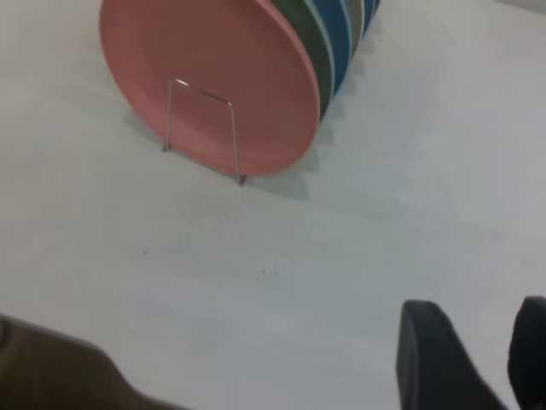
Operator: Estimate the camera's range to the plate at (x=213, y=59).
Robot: 43.1 cm.
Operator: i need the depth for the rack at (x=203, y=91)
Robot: 46.6 cm.
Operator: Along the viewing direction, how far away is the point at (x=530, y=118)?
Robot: 57.9 cm.
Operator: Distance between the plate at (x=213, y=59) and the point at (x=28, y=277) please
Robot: 23.8 cm.
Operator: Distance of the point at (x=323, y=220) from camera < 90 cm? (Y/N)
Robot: Y.
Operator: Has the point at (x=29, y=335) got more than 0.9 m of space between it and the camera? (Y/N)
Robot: N.
